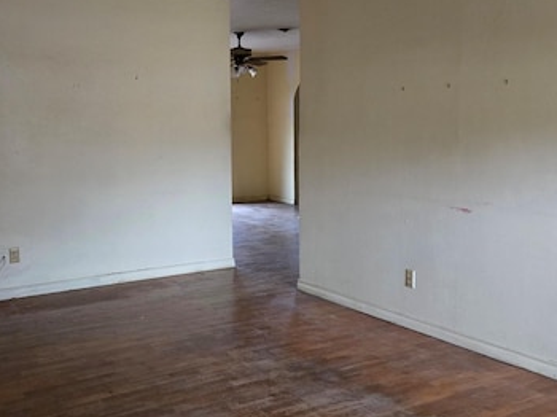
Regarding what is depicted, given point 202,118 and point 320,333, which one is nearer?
point 320,333

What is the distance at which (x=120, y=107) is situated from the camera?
4988 millimetres

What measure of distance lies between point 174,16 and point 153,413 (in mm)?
3406

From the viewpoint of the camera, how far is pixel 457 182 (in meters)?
3.74

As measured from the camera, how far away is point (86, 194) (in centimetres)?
490

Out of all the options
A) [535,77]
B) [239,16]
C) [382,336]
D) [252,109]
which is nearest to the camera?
[535,77]

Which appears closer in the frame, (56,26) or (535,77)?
(535,77)

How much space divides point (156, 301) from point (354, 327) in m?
1.48

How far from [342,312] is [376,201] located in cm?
81

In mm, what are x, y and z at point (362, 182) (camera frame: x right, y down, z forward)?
(571, -186, 4390)

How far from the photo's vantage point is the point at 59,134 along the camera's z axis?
4.73 meters

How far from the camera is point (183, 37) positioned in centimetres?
523

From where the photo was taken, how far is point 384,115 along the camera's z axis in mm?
4162

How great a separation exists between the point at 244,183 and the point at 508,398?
25.0 feet

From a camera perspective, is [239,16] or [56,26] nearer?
[56,26]

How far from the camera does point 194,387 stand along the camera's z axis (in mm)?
3183

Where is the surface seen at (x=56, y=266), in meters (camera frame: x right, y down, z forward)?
(-1.74, 0.45, 4.86)

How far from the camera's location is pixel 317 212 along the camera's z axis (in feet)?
15.7

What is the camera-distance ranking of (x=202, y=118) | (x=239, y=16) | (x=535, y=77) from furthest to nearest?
(x=239, y=16) → (x=202, y=118) → (x=535, y=77)

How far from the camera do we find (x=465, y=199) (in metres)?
3.71

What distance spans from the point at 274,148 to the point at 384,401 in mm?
7648

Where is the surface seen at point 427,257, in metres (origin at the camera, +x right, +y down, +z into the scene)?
(0.91, 0.29, 3.98)

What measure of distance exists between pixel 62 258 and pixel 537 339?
11.1 feet
